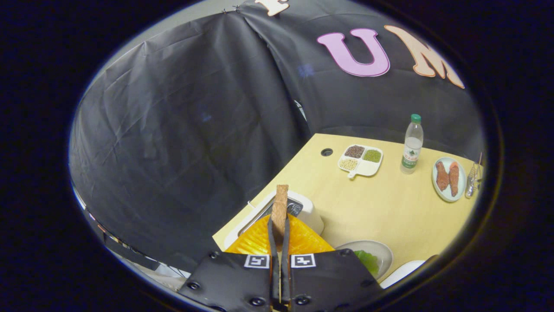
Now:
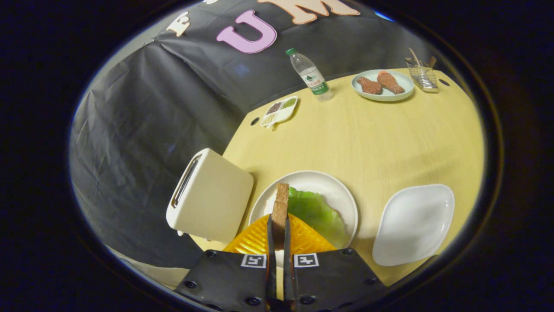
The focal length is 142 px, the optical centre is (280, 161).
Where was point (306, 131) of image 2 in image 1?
[383, 199]
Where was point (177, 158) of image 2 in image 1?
[226, 151]
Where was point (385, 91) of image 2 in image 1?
[448, 187]
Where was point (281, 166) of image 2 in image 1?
[352, 227]
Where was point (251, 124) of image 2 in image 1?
[321, 153]
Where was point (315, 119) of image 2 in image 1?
[393, 189]
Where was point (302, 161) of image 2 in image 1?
[371, 231]
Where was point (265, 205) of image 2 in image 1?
hidden
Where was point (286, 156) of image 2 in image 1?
[360, 219]
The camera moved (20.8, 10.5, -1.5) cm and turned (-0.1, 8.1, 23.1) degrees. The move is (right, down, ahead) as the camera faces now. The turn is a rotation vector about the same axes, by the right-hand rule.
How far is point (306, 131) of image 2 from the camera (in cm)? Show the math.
Match in image 1: (383, 199)
Lens distortion: too large to triangulate
Estimated depth ≈ 37.8 cm
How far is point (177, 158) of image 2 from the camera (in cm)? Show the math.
Match in image 1: (226, 151)
Lens distortion: too large to triangulate
Estimated depth ≈ 65.2 cm
